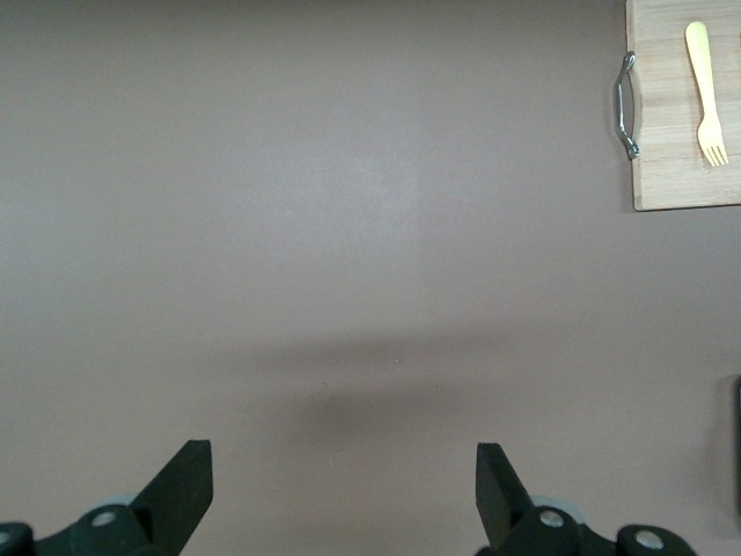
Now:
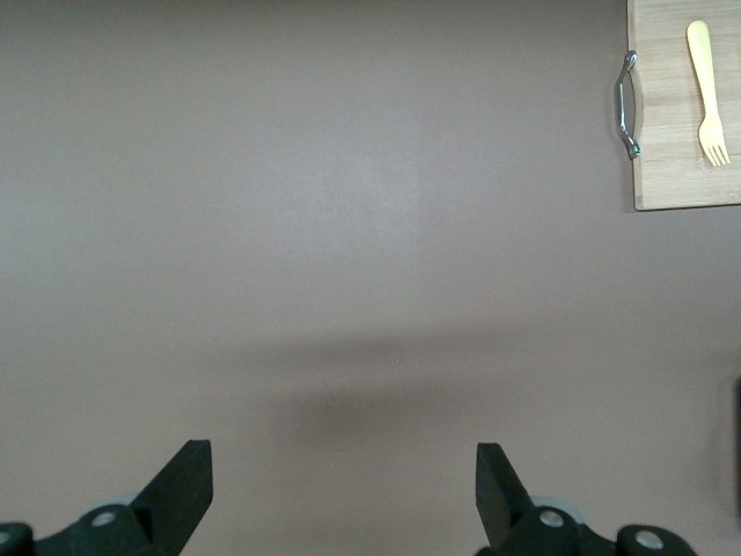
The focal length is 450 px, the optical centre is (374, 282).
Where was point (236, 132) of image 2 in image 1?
[236, 133]
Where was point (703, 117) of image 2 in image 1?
[702, 118]
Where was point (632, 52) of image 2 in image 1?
[631, 53]
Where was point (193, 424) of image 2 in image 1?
[194, 424]
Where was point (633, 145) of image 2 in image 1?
[632, 145]
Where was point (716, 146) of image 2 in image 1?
[714, 147]
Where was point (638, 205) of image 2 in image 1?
[637, 205]
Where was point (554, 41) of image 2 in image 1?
[553, 42]
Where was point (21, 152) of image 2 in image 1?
[21, 153]
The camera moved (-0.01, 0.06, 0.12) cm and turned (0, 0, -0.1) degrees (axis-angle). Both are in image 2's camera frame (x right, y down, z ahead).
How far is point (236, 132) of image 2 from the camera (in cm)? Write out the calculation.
Same point in image 1: (236, 133)
Lens distortion: small
Corrected for the turn = (236, 133) rotated by (0, 0, 0.1) degrees = (236, 133)
Parallax in y = 133 - 132 = 1 px, too small to triangulate
Depth by eye ≈ 51.2 cm
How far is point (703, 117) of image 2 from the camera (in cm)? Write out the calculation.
Same point in image 1: (702, 118)
Lens distortion: small
Corrected for the turn = (702, 118) rotated by (0, 0, 0.1) degrees = (702, 119)
Parallax in y = 119 - 117 = 2 px, too small to triangulate
Depth by eye ≈ 51.1 cm
